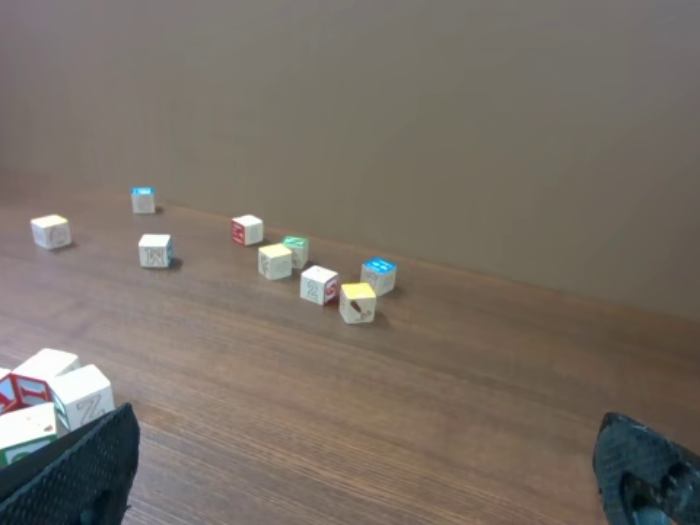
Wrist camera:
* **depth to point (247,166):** 0.684 metres.
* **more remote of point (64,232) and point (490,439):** Point (64,232).
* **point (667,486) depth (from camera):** 0.071 metres.
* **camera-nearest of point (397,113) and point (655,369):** Point (655,369).
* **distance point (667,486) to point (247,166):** 0.666 metres.
